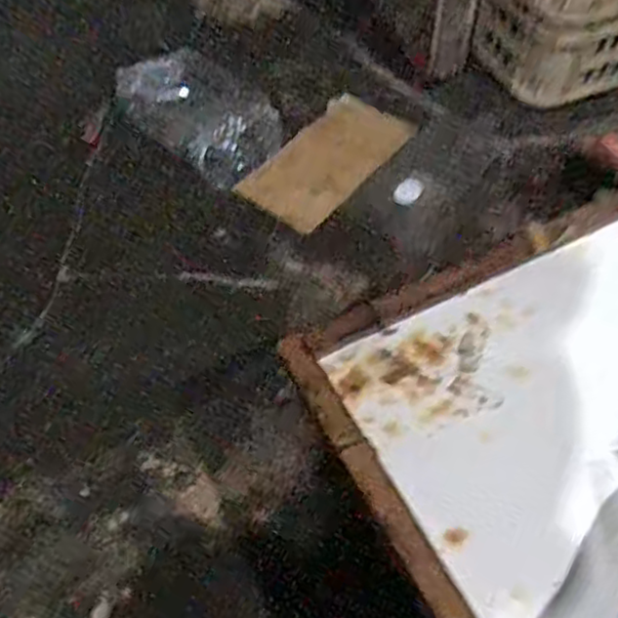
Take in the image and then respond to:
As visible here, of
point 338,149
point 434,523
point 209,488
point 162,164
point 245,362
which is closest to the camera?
point 434,523

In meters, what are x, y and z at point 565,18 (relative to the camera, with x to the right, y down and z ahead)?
(0.339, -0.384, 0.951)

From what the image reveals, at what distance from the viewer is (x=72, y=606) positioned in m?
0.634

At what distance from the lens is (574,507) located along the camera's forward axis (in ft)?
1.473

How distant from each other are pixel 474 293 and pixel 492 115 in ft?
1.975

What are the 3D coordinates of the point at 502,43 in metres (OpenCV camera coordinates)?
(0.287, -0.394, 1.066)

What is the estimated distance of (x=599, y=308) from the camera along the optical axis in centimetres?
53.7

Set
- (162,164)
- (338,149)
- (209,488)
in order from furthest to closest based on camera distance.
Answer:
(338,149) → (162,164) → (209,488)

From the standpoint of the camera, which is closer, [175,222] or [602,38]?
[175,222]

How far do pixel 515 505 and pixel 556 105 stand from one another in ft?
2.564

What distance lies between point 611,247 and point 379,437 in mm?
251

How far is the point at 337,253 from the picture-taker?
0.901m

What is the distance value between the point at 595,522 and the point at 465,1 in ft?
2.461

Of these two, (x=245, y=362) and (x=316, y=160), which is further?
(x=316, y=160)

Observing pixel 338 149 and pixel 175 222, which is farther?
pixel 338 149

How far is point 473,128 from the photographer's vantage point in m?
1.037

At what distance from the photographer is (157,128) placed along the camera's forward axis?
918 millimetres

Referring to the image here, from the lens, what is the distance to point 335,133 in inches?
39.45

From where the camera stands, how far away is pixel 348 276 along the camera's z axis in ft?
2.883

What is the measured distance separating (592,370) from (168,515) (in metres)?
0.411

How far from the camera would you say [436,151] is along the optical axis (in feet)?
3.263

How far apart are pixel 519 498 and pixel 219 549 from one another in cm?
31.7

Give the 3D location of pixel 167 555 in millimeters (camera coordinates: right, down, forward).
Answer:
(-133, 231, 657)
